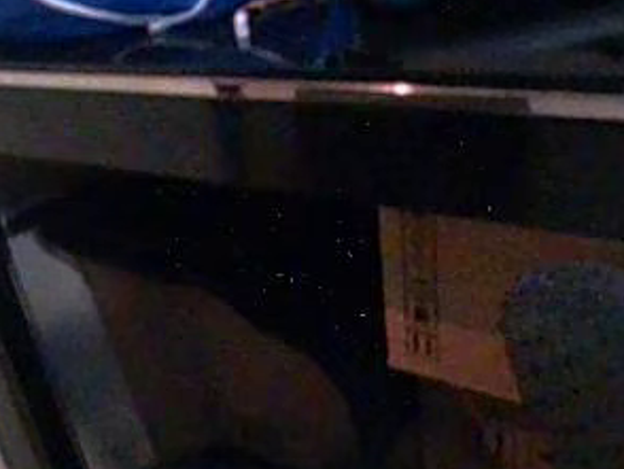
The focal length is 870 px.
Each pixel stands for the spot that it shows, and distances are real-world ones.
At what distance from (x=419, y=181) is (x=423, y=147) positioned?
1.8cm

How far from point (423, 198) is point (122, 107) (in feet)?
0.61

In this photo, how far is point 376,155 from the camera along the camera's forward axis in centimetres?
41.5

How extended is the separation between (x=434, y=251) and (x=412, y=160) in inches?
6.43

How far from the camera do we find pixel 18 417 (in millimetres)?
824

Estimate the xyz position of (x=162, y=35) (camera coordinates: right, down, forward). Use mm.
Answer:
(-88, -118, 500)

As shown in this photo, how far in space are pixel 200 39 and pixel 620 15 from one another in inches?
8.37

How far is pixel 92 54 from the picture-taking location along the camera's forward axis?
1.642 ft

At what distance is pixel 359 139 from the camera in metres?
0.41

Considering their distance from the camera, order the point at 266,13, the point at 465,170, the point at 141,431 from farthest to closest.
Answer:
the point at 141,431
the point at 266,13
the point at 465,170

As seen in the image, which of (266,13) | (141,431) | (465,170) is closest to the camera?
(465,170)

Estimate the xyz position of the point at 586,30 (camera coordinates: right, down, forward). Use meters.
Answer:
(0.117, -0.088, 0.396)

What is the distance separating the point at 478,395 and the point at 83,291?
0.47m

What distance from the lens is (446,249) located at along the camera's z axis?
1.817 ft

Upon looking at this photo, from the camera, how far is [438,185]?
406mm

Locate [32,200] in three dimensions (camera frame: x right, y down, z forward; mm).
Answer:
(-265, -32, 790)

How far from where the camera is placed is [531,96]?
363mm

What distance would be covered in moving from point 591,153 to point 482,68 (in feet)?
0.18

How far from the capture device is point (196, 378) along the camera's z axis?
855mm

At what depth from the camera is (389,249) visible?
580 millimetres

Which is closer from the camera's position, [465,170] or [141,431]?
[465,170]
